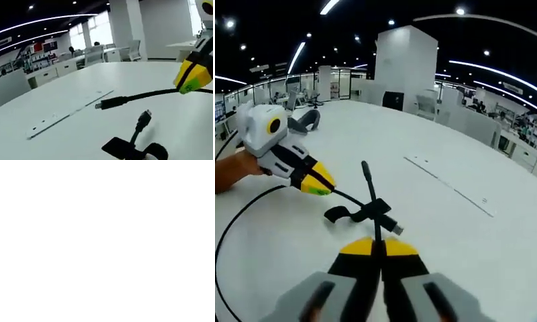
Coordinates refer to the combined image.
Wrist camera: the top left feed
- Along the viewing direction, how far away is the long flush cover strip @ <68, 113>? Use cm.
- approx. 33.9 centimetres
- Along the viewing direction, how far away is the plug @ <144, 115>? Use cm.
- approx. 18.7 centimetres
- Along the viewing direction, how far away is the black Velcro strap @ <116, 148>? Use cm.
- approx. 18.7 centimetres
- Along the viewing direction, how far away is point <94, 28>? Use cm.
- approx. 628.2 centimetres
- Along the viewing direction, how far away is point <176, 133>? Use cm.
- approx. 18.1 centimetres
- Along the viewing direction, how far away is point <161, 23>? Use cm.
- approx. 456.9 centimetres
